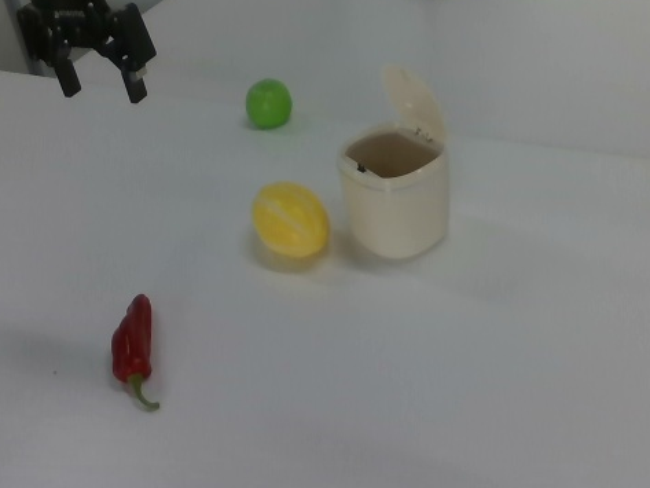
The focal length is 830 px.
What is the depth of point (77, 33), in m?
0.835
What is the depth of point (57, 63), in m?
0.891
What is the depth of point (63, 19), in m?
0.845
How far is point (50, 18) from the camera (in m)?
0.853
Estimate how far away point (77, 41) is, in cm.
85.4
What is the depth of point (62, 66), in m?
0.897
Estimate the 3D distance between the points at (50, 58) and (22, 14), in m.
0.053
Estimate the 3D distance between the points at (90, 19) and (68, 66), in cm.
9.6
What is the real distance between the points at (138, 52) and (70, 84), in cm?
12.5
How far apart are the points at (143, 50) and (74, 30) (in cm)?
7.0
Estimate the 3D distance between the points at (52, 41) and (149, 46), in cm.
10.6
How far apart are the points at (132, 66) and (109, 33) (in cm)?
4.3
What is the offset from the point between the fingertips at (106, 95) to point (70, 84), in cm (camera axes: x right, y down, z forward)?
-4.2, -1.3, 1.2
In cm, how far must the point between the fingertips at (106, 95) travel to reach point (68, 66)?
5.4
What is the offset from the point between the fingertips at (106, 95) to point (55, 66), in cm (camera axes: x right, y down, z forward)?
-5.4, -3.1, -0.2
